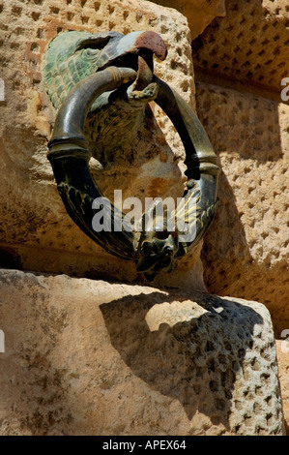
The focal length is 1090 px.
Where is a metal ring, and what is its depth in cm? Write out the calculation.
Location: (88, 191)
Edges: (74, 86), (187, 253)
Size in pixels = sqrt((187 - 74)^2 + (253 - 86)^2) = 202 px
Actual size: about 27.0 cm
Distance from the camera = focal length * actual size / size in pixels = 1090 * 27.0 / 202 = 145.7 cm
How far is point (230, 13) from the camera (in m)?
2.03
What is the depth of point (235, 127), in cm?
200.0
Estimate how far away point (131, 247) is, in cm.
146.5
